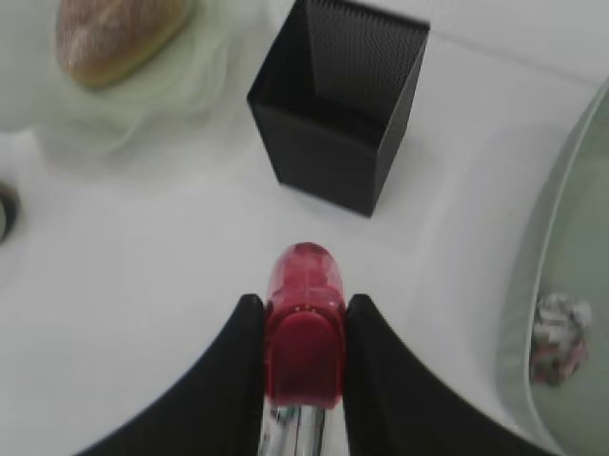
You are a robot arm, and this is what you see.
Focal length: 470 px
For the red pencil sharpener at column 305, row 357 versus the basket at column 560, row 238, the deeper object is the basket.
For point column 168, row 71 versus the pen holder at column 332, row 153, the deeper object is point column 168, row 71.
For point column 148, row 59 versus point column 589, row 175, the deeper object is point column 148, row 59.
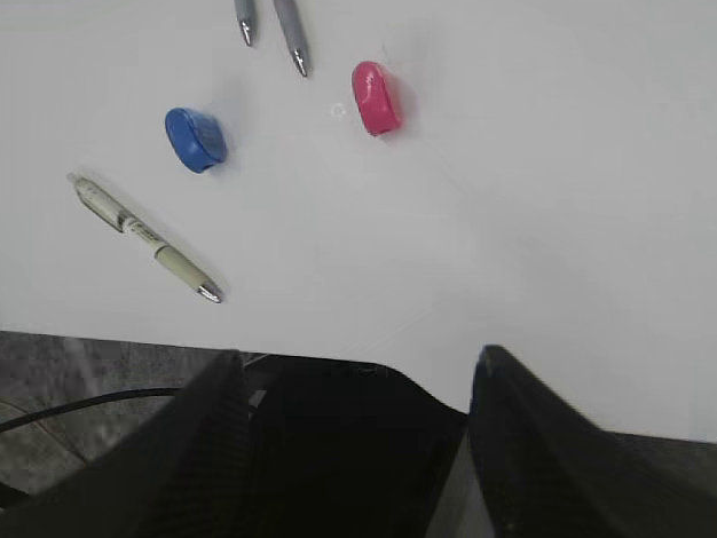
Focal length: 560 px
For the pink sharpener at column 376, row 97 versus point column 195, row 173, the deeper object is point column 195, row 173.
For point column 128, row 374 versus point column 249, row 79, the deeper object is point column 128, row 374.
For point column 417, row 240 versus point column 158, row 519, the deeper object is point column 417, row 240.
